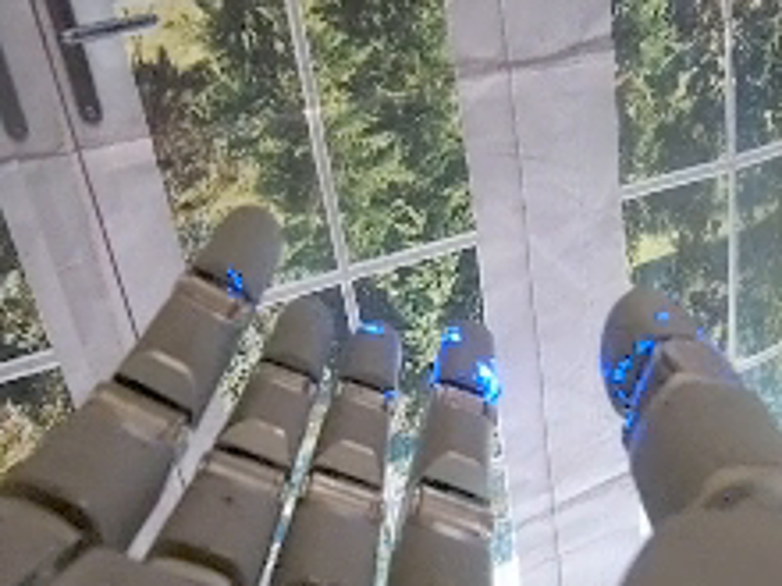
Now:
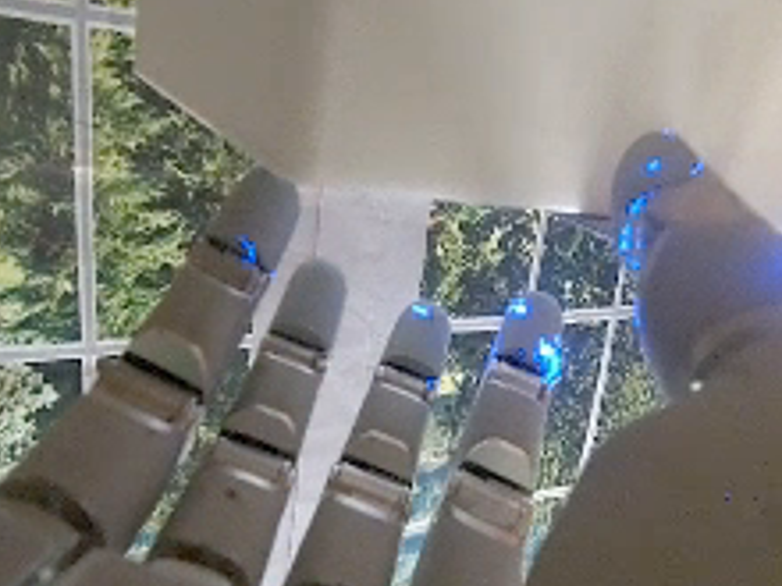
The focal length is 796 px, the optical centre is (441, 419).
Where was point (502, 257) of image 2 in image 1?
[693, 102]
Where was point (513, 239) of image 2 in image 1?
[701, 80]
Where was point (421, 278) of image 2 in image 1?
[618, 143]
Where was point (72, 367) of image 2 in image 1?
[334, 293]
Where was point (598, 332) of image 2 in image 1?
out of view
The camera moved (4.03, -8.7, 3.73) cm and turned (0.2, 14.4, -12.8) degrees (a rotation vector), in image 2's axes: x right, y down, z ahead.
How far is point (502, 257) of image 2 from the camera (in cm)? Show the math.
In image 1: (693, 102)
Lens distortion: small, but non-square pixels can throw off triangulation
Depth by eye ≈ 70.6 cm
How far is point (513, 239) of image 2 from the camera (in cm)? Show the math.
In image 1: (701, 80)
Lens distortion: small, but non-square pixels can throw off triangulation
Depth by eye ≈ 70.4 cm
